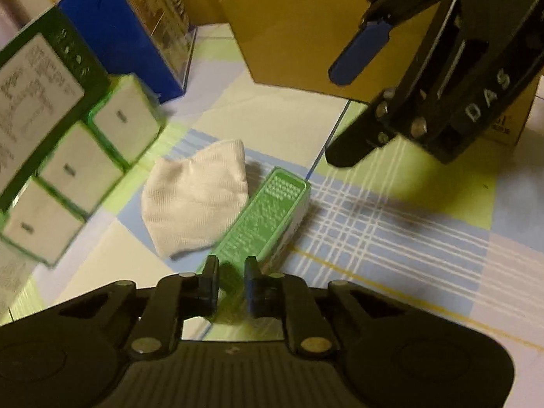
Centring the cardboard box located at (128, 11) horizontally in the photo means moving it to the right.
The way the cardboard box located at (128, 11) must go, vertically in the frame, to land at the white cloth located at (193, 198) is down.
